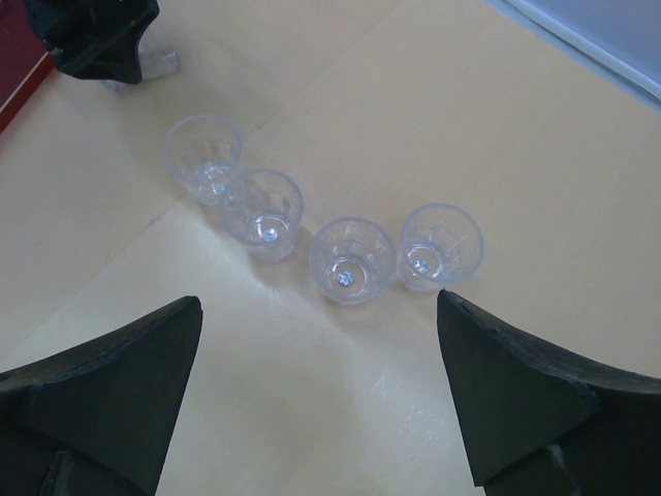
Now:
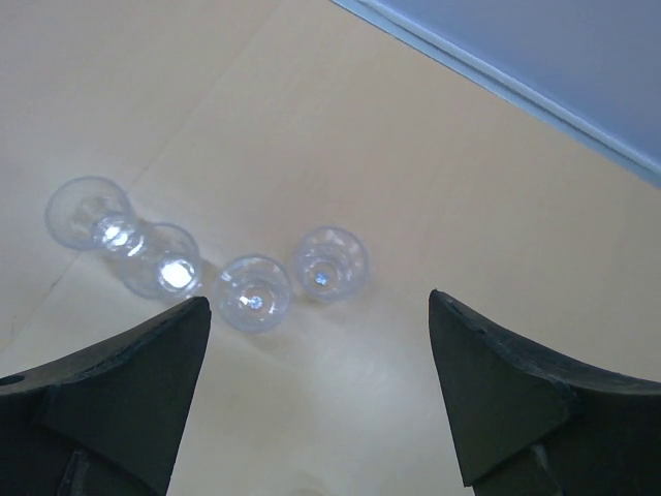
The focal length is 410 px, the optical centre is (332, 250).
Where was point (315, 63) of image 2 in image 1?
[444, 50]
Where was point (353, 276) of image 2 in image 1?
[456, 270]
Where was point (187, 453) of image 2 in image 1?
[247, 420]
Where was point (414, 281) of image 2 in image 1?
[524, 290]
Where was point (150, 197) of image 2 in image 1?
[258, 155]
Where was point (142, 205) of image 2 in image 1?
[249, 160]
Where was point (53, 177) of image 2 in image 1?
[172, 122]
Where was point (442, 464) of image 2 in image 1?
out of view
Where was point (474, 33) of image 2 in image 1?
[630, 34]
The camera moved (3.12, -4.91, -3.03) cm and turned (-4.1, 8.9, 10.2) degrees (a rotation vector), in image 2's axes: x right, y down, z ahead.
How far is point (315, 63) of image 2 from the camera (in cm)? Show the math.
Same point in image 1: (444, 50)
Lens distortion: small
Corrected for the turn = (444, 50) rotated by (4.1, -8.9, -10.2) degrees = (341, 6)
Parallax in y = 6 - 63 = -57 px
Pixels from centre = 6 - 250 = -244 px
Depth = (focal length × move down - pixels from centre × move ahead) / parallax = (410 × (-4.91) - (-244) × (-3.03)) / (-57) = (-2013.1 - 739.32) / (-57) = -2752.42 / (-57) = 48.3 cm
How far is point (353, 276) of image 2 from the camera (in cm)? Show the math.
Same point in image 1: (456, 270)
Lens distortion: small
Corrected for the turn = (456, 270) rotated by (4.1, -8.9, -10.2) degrees = (388, 225)
Parallax in y = 225 - 276 = -51 px
Pixels from centre = 225 - 250 = -25 px
Depth = (focal length × move down - pixels from centre × move ahead) / parallax = (410 × (-4.91) - (-25) × (-3.03)) / (-51) = (-2013.1 - 75.75) / (-51) = -2088.85 / (-51) = 41.0 cm
